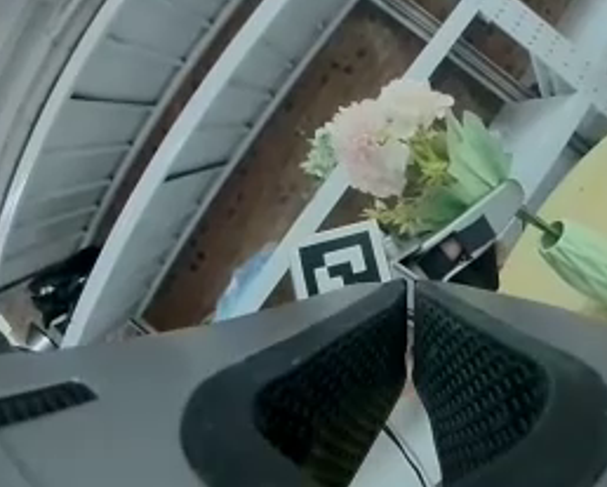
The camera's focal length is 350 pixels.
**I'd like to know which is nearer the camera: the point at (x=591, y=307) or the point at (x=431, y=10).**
the point at (x=591, y=307)

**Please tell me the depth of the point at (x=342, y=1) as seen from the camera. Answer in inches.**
approx. 46.6 inches

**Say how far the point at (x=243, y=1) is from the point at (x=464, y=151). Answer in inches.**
approx. 59.3 inches

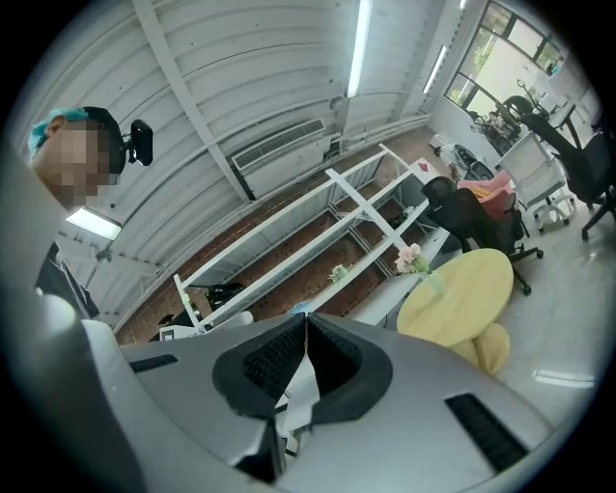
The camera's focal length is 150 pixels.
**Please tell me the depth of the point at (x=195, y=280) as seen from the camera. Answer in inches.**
approx. 47.1 inches

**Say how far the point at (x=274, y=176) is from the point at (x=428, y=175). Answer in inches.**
approx. 82.4 inches

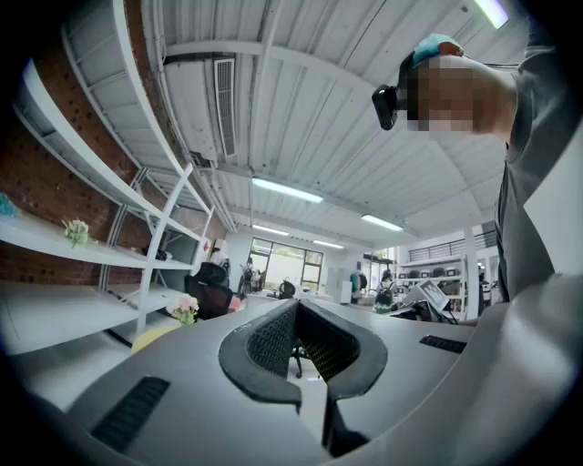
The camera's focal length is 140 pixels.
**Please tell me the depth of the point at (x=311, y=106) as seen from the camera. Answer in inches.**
approx. 46.4 inches

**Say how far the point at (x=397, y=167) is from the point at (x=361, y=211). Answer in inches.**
approx. 49.2 inches

